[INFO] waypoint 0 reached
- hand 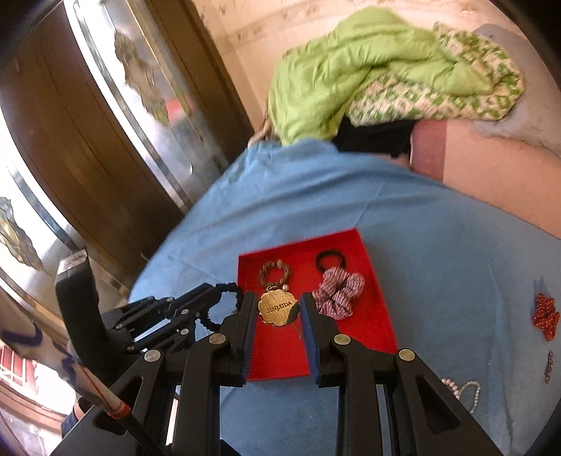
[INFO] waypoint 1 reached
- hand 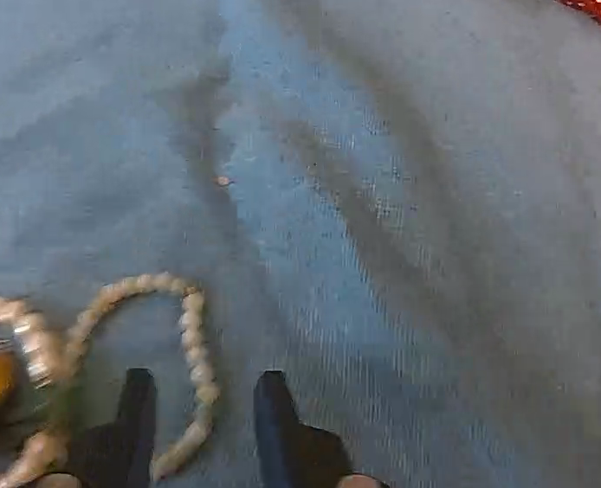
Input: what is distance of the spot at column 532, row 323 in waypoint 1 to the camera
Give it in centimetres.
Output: 14.7
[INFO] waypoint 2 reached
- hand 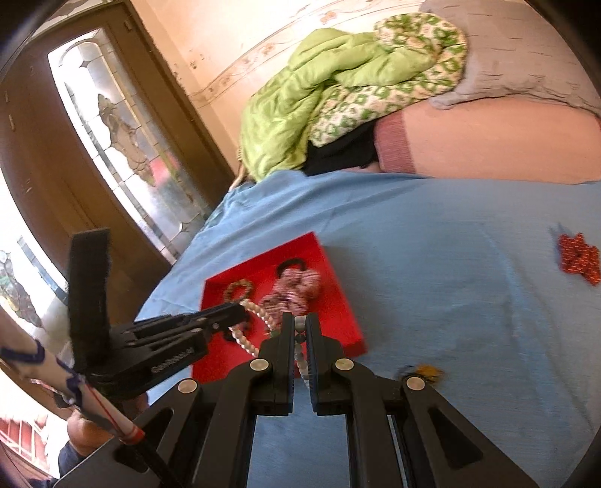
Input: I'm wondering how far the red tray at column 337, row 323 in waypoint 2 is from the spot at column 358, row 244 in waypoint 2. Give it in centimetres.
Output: 15.8
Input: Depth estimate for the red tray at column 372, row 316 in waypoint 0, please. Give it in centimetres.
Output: 30.2
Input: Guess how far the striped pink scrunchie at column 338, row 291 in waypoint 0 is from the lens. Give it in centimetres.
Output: 31.6
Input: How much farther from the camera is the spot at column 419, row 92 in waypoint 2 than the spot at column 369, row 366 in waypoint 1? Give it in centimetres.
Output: 23.6
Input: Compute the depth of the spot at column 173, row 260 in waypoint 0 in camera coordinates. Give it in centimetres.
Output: 51.3
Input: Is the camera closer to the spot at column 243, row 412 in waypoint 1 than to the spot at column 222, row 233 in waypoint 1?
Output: Yep
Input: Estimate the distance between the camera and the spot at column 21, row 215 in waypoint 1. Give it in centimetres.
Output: 17.6
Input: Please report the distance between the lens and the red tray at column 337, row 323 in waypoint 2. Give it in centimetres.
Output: 29.3
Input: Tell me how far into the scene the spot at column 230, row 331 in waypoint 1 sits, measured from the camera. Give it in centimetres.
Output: 15.3
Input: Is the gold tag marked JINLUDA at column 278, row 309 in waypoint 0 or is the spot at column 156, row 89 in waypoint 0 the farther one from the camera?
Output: spot at column 156, row 89 in waypoint 0
